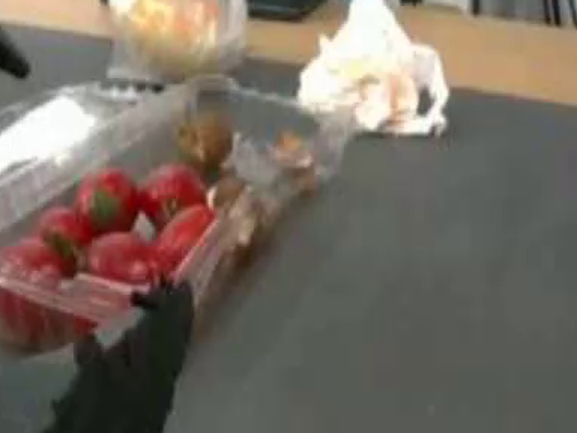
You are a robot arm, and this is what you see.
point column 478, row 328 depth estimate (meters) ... 0.291
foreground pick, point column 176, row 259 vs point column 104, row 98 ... point column 176, row 259
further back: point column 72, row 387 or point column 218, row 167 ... point column 218, row 167
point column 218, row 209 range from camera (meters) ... 0.330
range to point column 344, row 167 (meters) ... 0.429
